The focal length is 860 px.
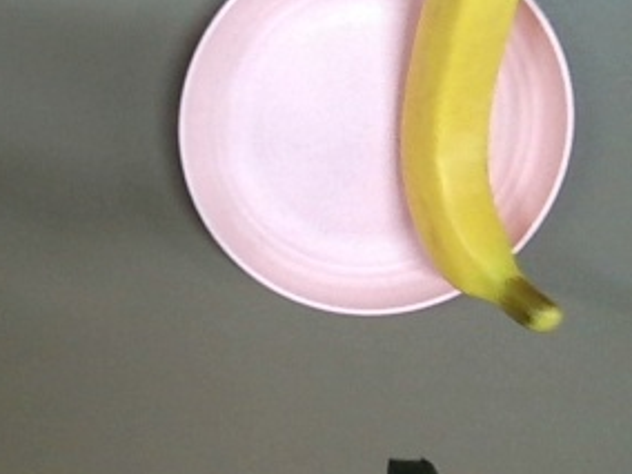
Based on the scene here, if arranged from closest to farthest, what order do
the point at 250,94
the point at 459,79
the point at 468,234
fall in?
the point at 459,79, the point at 468,234, the point at 250,94

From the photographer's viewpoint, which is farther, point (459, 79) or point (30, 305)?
point (30, 305)

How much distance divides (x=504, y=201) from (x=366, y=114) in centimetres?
8.5

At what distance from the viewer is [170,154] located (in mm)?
455

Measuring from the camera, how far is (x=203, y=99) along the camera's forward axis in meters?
0.434

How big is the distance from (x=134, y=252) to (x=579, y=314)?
246mm

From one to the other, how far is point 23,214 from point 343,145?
178 millimetres

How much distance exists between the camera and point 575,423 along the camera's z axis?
518 millimetres

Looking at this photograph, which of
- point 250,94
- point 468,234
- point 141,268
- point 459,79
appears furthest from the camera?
point 141,268

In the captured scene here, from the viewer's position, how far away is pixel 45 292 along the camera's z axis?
47.1 centimetres

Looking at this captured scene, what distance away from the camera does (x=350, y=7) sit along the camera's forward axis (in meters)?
0.433

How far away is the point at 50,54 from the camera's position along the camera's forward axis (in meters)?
0.433

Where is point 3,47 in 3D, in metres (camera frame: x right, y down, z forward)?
(-0.164, -0.099, 0.430)

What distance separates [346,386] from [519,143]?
164 mm

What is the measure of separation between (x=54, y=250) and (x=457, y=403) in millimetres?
242

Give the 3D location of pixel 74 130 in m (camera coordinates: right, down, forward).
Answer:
(-0.129, -0.057, 0.446)

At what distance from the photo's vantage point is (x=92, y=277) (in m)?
0.470

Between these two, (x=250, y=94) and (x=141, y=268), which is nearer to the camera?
(x=250, y=94)

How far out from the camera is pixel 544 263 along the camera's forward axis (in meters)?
0.490

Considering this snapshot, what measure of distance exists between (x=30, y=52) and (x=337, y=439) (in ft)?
0.908

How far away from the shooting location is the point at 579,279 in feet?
1.619

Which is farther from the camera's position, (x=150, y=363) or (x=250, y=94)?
(x=150, y=363)

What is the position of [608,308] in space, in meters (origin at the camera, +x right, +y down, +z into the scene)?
(0.157, 0.037, 0.500)
